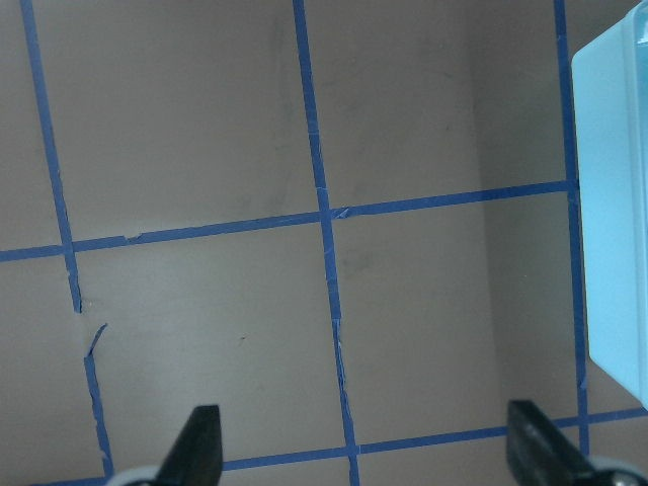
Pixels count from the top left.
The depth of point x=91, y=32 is 421 millimetres.
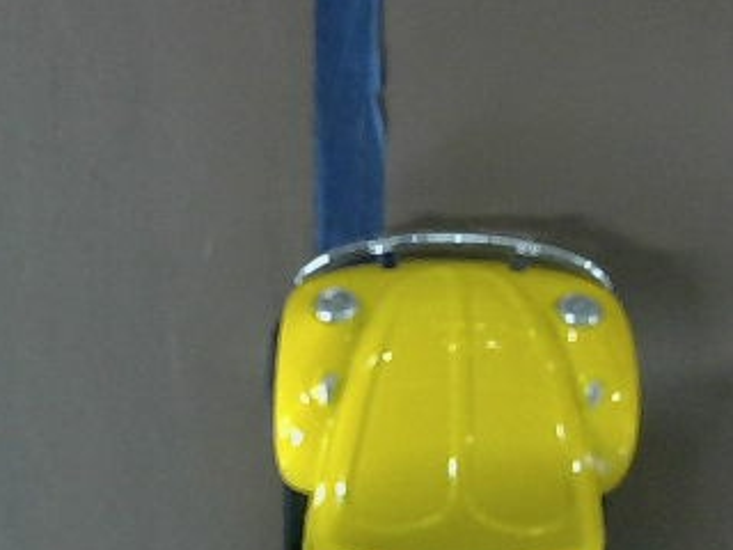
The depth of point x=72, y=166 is 154 millimetres.
